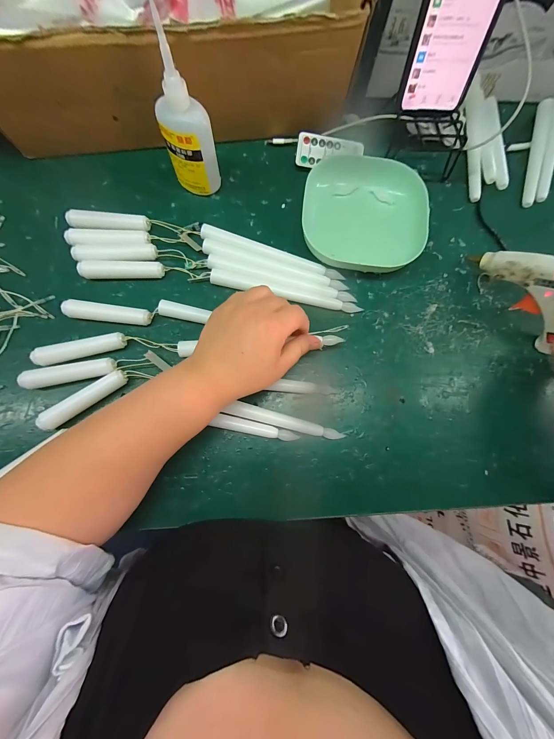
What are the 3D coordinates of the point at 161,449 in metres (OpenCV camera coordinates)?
(-0.102, 0.071, 0.247)

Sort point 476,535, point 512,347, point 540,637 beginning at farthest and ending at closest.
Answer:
1. point 476,535
2. point 512,347
3. point 540,637

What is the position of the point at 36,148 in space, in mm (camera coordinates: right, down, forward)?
(-302, -277, 351)

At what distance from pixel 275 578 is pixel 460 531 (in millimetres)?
663

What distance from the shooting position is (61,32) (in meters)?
0.251

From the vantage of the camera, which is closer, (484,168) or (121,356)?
(121,356)

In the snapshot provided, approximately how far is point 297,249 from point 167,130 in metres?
0.178

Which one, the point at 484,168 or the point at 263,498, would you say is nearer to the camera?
the point at 263,498

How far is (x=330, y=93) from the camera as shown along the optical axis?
0.331m

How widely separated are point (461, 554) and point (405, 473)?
0.142 m

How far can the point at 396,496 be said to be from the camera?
290 millimetres

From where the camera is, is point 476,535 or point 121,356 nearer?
point 121,356

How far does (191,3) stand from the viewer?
28.0 cm

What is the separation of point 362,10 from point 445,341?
33.5 centimetres

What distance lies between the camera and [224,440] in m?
0.296

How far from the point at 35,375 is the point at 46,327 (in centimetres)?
6.3

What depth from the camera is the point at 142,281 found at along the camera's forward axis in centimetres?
32.9

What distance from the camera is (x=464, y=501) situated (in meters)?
0.288

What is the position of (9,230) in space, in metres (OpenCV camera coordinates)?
(-0.326, -0.170, 0.342)

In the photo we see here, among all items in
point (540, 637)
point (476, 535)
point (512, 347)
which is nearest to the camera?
point (540, 637)

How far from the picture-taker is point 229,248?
32.4 cm

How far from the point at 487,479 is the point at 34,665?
0.389 m

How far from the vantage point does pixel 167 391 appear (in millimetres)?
241
